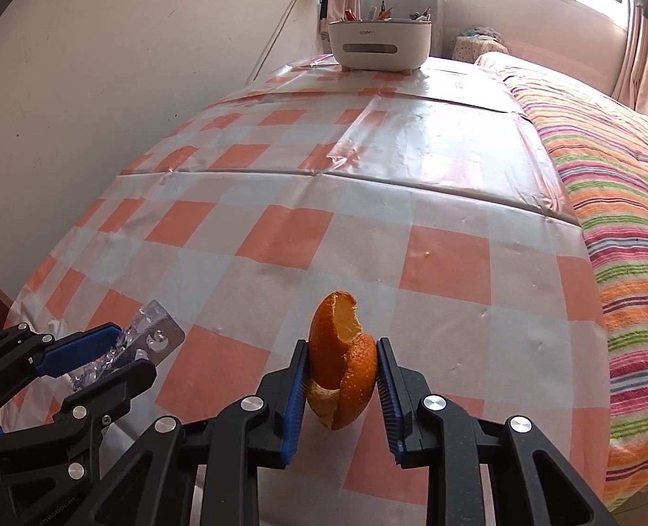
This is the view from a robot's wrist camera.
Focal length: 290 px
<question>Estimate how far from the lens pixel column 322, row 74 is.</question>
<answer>That's 19.9in.</answer>
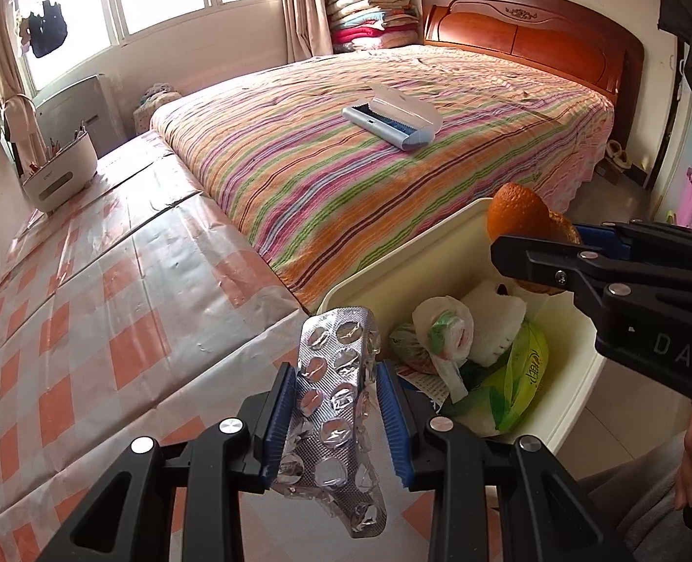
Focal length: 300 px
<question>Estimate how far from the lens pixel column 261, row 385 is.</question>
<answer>That's 6.4in.</answer>
